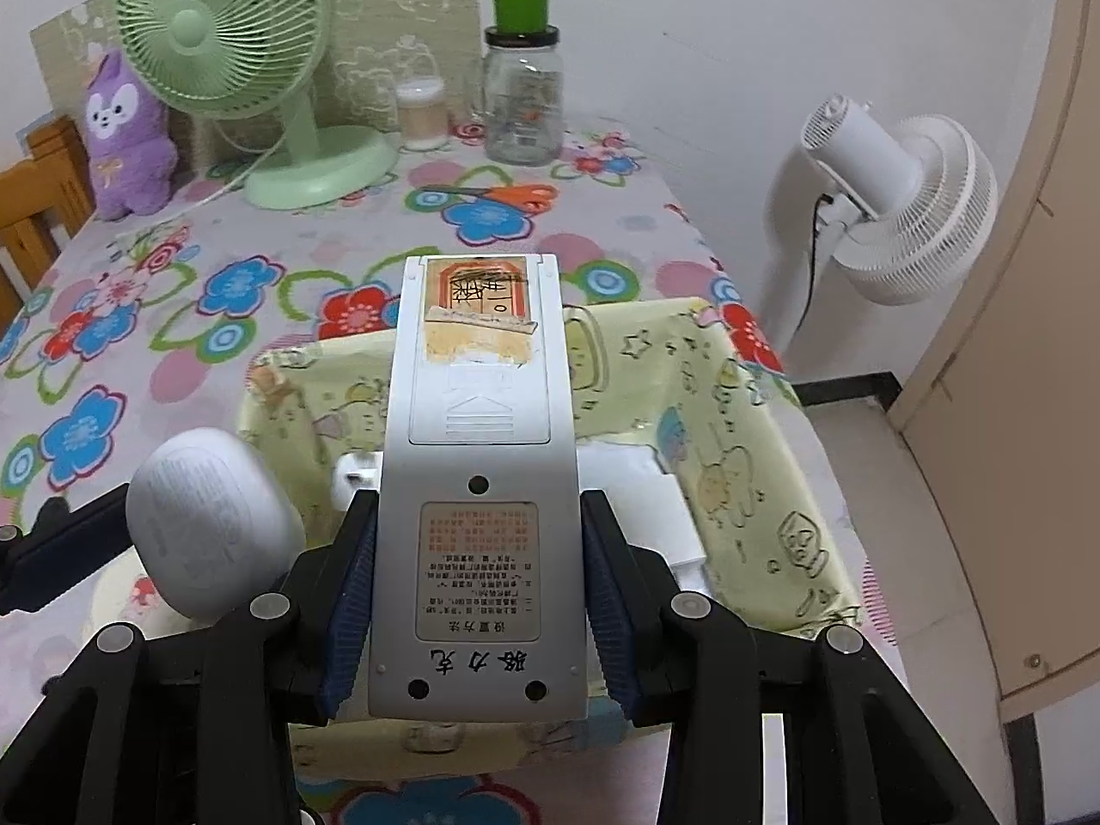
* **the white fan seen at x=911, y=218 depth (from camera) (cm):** 45.9
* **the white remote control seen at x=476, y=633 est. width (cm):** 4.2
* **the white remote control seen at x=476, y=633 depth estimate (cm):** 9.4
